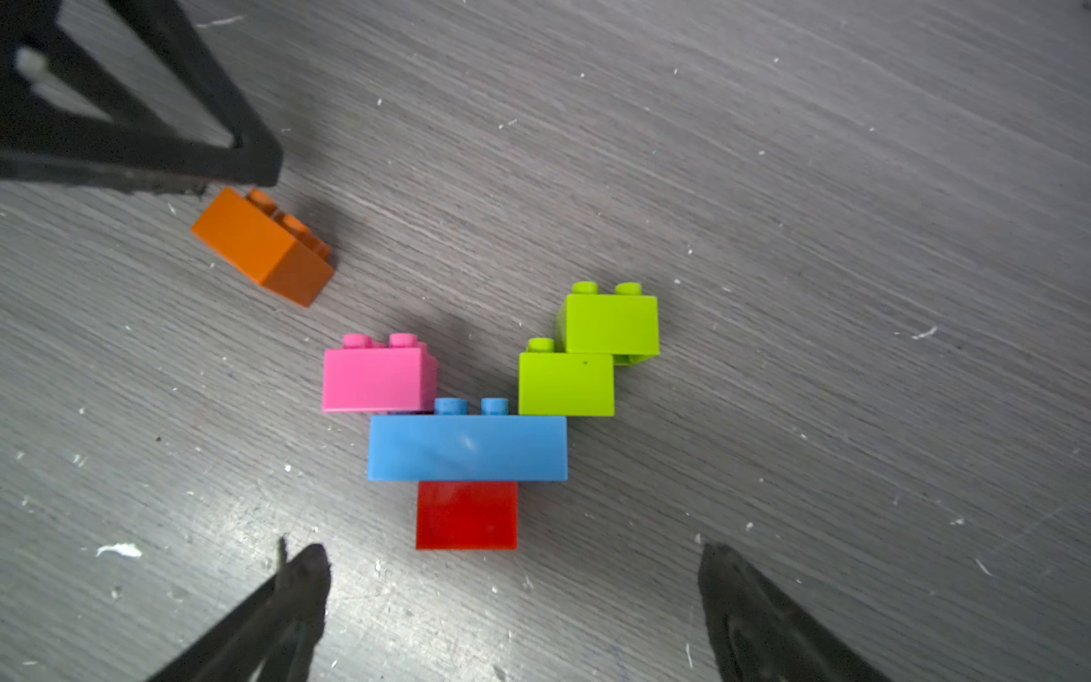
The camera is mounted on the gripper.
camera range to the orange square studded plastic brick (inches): 5.0
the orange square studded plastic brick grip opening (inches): 1.0
